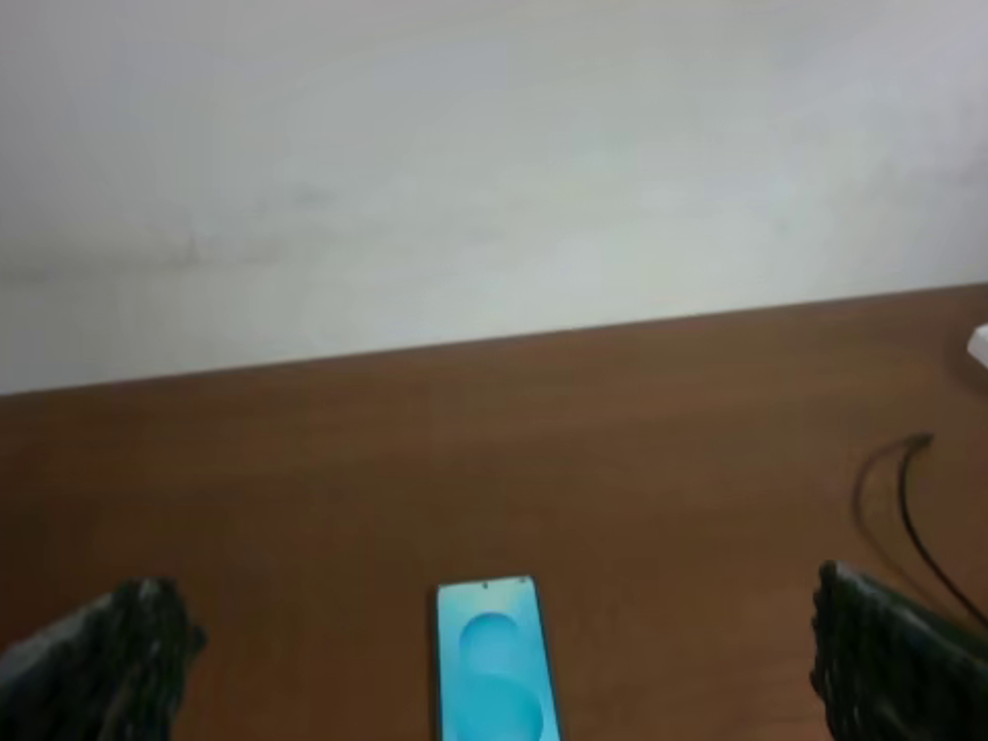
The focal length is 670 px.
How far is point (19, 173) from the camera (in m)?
0.511
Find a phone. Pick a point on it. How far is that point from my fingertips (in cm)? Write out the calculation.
Where the fingertips would meet: at (501, 608), depth ≈ 9.5 cm
Phone: at (495, 676), depth ≈ 40.4 cm
Ahead = object depth − fingertip depth = 40.4 − 9.5 = 30.9 cm
Right of the fingertips ≈ -0.7 cm
Down from the fingertips ≈ 15.1 cm
Total distance = √(ahead² + right² + down²) = √(30.9² + (-0.7)² + 15.1²) = 34.4 cm
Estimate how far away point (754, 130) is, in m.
0.593
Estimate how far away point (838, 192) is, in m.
0.649
